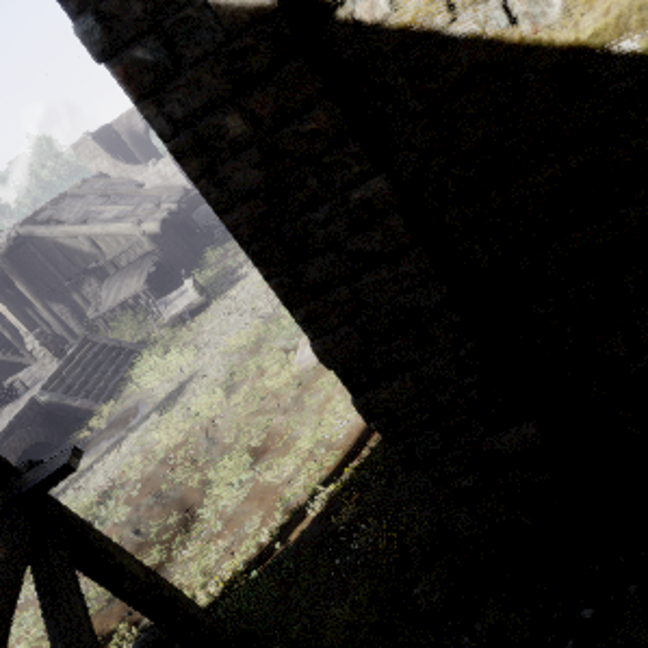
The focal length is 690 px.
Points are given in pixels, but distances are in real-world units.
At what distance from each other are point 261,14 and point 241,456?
12073 millimetres

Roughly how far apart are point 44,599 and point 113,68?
457 cm

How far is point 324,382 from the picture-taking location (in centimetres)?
1519

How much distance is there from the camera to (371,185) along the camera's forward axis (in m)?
5.40

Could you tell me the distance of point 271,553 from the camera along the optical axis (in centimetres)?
1140

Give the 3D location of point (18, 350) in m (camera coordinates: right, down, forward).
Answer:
(-14.74, 1.40, 36.51)

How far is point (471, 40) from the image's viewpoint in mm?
5038

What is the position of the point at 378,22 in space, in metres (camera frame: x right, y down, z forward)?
(0.43, -2.19, 5.13)

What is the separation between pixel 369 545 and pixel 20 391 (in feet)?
61.2

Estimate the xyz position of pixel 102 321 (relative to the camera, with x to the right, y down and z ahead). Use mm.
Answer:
(-9277, 1, 31463)

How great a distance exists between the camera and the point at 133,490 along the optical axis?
53.6 feet

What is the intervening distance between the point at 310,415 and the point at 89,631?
29.0 feet

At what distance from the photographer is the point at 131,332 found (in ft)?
98.0

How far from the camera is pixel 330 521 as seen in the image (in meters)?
10.9

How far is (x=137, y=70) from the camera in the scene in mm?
5312

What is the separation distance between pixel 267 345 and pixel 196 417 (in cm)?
275

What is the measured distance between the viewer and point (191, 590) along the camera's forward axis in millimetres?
11948
